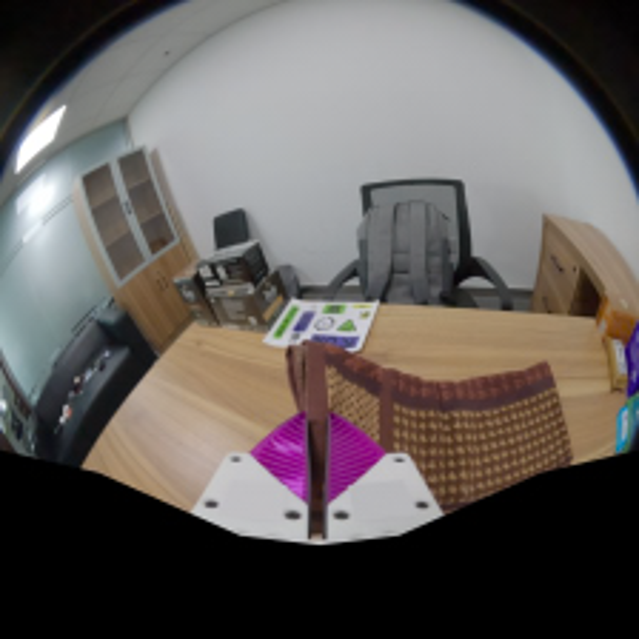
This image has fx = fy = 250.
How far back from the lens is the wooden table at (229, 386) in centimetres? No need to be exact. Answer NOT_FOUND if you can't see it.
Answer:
40 centimetres
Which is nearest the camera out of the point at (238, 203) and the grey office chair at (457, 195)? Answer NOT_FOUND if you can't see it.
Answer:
The grey office chair at (457, 195)
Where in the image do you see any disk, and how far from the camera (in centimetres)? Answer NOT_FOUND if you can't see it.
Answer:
NOT_FOUND
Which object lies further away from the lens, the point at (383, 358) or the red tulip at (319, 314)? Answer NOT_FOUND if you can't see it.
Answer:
NOT_FOUND
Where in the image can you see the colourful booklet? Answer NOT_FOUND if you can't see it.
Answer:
(320, 323)
